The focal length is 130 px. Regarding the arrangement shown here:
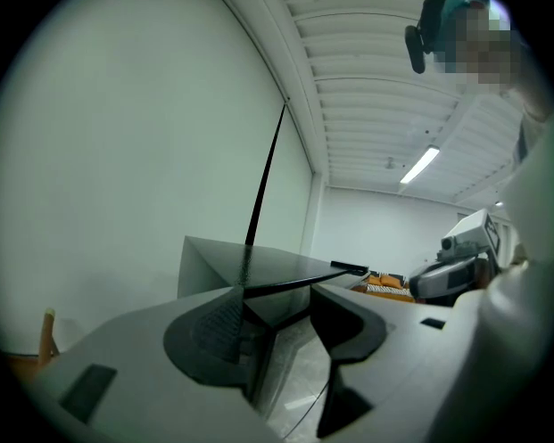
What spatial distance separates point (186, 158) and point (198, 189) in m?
0.162

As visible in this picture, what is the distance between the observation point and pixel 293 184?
183.3 cm

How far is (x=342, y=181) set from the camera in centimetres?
350.6

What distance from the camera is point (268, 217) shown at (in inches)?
50.62

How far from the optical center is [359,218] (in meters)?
3.296

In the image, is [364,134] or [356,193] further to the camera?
[356,193]

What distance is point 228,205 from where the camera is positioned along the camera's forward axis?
2.693 feet

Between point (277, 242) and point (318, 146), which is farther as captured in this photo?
point (318, 146)

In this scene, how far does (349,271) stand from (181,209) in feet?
2.202

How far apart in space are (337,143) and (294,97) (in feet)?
4.525

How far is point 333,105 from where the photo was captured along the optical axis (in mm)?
1436

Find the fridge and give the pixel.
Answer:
[260,286]

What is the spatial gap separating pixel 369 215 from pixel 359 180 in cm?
99.6

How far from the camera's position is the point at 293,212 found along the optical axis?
78.20 inches

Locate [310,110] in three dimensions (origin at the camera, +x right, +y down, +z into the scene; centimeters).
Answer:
(44.1, -143.5, 142.1)

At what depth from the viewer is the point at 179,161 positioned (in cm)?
48.6

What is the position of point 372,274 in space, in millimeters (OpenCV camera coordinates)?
(2393, 1353, 2846)

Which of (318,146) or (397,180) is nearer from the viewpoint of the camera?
(318,146)
